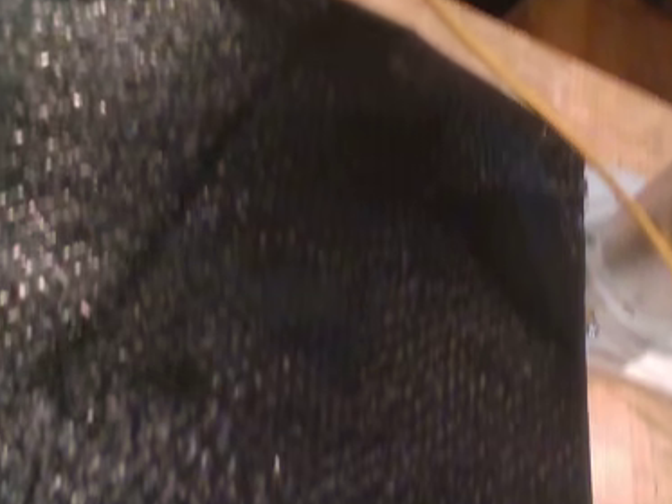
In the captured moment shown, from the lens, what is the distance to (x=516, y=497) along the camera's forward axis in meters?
0.49

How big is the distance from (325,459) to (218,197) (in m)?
0.14

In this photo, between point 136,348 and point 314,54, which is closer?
point 136,348

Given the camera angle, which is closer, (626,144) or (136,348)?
(136,348)

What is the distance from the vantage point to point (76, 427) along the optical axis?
41.7 centimetres

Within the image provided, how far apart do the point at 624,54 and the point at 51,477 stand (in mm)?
2155

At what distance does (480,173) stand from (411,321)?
0.12m

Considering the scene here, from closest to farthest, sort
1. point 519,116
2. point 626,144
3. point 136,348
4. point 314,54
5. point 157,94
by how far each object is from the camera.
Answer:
point 136,348 → point 157,94 → point 314,54 → point 519,116 → point 626,144

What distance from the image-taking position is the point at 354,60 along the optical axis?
620 millimetres

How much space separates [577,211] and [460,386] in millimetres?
165

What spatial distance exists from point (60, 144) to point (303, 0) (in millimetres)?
193

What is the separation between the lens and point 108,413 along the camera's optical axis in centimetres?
42.7

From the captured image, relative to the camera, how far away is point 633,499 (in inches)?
25.26

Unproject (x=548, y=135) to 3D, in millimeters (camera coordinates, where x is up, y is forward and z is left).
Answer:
(69, 660, -127)

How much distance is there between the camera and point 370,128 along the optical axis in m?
0.59

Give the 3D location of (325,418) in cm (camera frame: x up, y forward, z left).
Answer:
(-7.2, 47.2, 0.5)

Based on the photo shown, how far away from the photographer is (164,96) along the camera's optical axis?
54.1cm

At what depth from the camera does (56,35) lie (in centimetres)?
53.3

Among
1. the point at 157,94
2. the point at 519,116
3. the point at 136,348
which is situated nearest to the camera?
the point at 136,348

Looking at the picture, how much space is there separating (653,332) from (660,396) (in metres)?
0.05

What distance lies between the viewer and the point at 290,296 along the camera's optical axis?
504mm

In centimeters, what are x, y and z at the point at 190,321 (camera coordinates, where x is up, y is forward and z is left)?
(-3.0, 47.1, 6.2)

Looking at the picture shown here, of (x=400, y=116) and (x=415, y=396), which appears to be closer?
(x=415, y=396)
